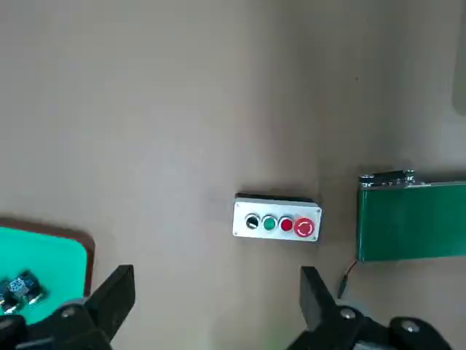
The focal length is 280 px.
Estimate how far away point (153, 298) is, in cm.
65.8
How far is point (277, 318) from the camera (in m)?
0.671
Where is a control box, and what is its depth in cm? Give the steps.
Pixel: (277, 219)
Edge pixels: (233, 213), (320, 220)
Size in pixels = sqrt((320 - 233)^2 + (220 - 213)^2) = 87 px
True size ≈ 17.1 cm
Distance from the camera = focal length * true size / size in pixels = 280 * 17.1 / 87 = 55.0 cm
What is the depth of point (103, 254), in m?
0.635
